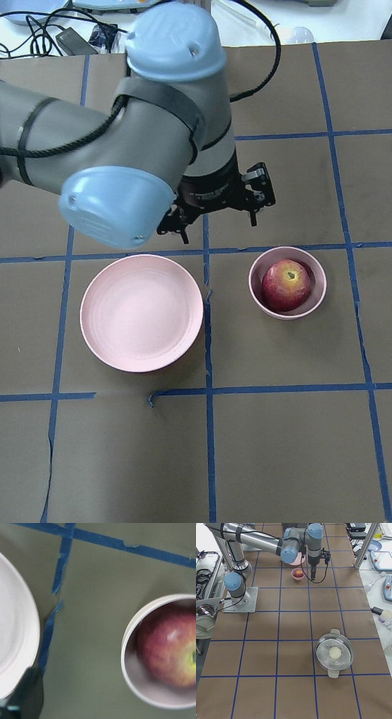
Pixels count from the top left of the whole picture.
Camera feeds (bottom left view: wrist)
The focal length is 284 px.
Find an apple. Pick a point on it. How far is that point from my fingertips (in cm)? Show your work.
Where the fingertips would meet: at (126, 675), depth ≈ 15.9 cm
Apple: at (180, 649), depth ≈ 24.8 cm
Forward = object depth - fingertip depth = 24.8 - 15.9 = 8.9 cm
Right of the fingertips ≈ 5.3 cm
Down from the fingertips ≈ -0.1 cm
Distance = sqrt(forward^2 + right^2 + down^2) = sqrt(8.9^2 + 5.3^2 + (-0.1)^2) = 10.4 cm
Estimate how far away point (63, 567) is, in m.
0.280
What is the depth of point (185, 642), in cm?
24.8
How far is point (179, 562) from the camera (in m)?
0.292
